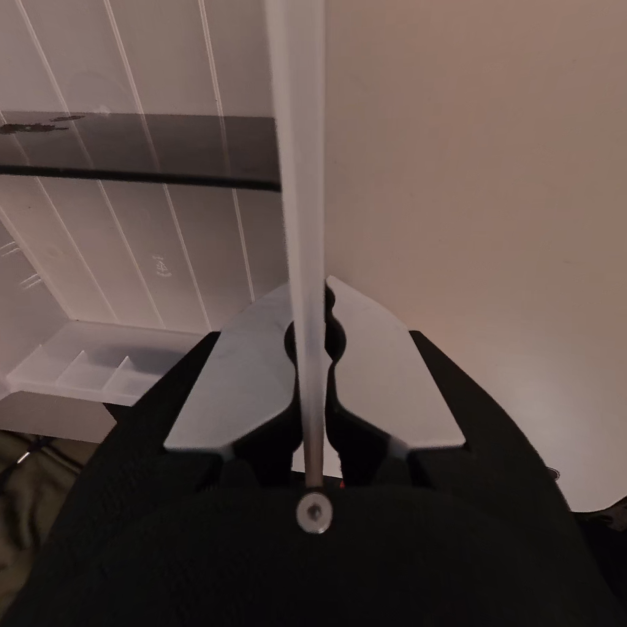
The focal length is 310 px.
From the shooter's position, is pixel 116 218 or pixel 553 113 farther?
pixel 116 218

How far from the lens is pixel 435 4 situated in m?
0.091

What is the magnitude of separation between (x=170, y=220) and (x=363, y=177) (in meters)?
0.101

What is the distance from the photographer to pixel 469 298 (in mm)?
162

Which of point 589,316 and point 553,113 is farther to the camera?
point 589,316

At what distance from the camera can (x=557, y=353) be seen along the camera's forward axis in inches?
6.96

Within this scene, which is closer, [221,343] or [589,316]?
[221,343]

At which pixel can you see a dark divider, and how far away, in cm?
(121, 148), 10.2 cm

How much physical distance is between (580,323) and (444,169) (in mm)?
116

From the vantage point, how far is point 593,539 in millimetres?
1174

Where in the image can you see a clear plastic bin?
(302, 132)

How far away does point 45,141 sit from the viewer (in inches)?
4.20

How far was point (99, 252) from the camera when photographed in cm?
17.9

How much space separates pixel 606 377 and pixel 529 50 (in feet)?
0.607

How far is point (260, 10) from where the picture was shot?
0.317ft

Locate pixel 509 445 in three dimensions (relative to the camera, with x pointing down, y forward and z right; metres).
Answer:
(0.027, 0.065, 0.041)

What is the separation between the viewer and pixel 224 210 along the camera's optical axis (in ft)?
0.493

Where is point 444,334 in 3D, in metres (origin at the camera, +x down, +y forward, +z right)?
(0.012, 0.181, 0.078)

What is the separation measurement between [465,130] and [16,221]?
0.766 ft
